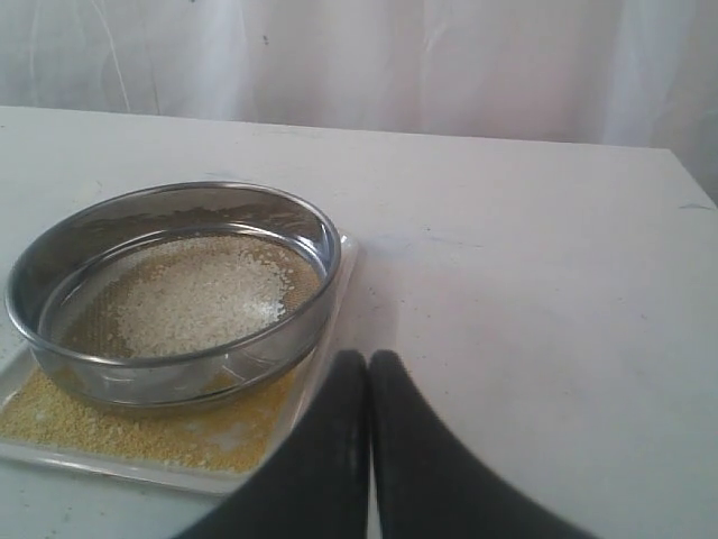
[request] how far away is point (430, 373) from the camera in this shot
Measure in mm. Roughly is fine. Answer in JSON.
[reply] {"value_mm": 351}
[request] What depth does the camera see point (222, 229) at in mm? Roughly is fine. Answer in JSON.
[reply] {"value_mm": 466}
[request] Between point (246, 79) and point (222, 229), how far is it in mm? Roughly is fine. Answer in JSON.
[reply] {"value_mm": 373}
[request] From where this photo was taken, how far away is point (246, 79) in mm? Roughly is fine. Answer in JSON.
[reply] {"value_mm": 766}
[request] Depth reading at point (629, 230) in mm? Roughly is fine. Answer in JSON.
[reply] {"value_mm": 501}
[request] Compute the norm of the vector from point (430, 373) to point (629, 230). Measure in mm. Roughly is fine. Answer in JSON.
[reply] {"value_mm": 266}
